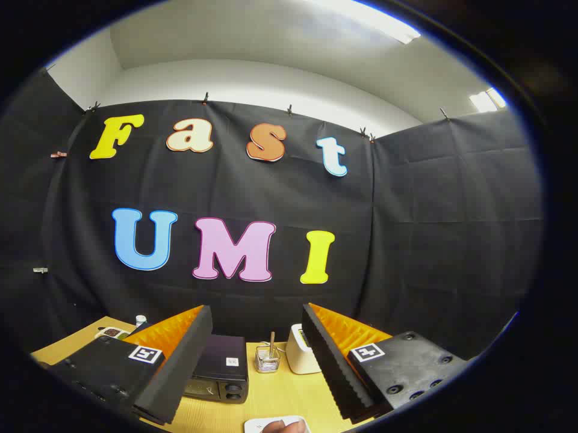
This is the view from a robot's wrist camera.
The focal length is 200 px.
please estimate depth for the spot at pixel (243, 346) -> 42.3 centimetres
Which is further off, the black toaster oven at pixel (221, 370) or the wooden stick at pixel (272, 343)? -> the wooden stick
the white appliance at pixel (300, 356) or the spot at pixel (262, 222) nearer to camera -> the white appliance at pixel (300, 356)
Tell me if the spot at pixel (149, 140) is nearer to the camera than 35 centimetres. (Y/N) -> N
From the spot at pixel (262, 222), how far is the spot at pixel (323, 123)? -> 87.3 centimetres
